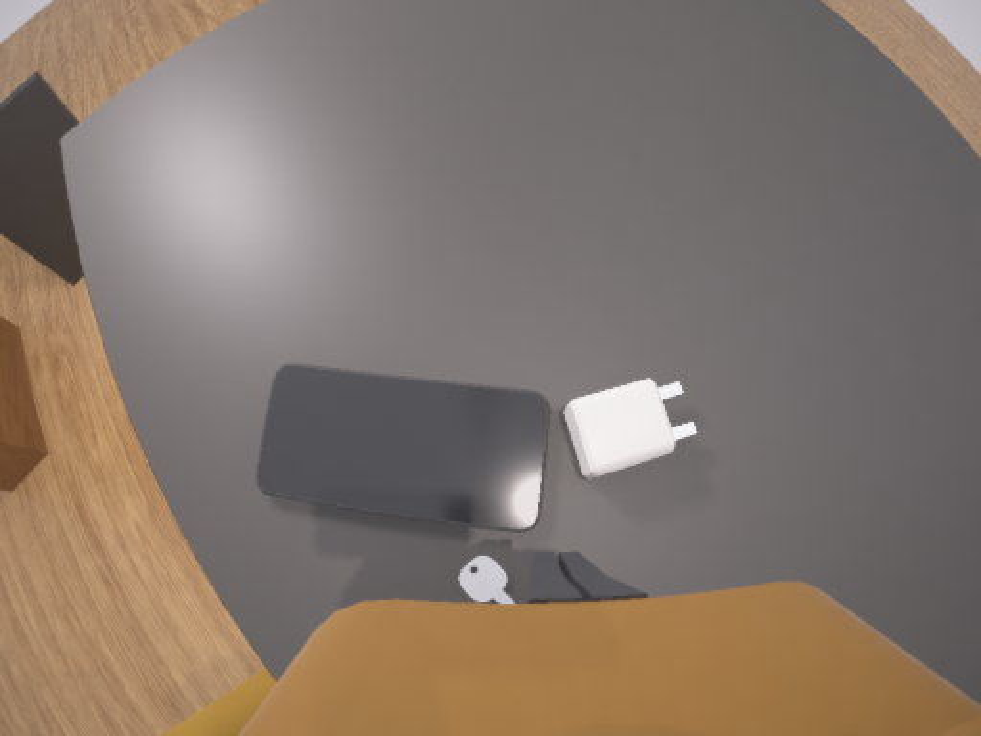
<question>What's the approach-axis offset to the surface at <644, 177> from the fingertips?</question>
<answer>I'd say 16.3 cm.</answer>
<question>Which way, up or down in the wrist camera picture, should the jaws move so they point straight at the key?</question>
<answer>Down, in the camera frame.</answer>
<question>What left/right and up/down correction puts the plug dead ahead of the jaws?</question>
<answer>Translate 4.1 cm to the right and 3.3 cm up.</answer>
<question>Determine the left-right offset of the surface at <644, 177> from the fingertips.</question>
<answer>My estimate is 7.8 cm to the right.</answer>
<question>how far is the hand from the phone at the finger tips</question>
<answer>The fingertips are 11.8 cm from the phone.</answer>
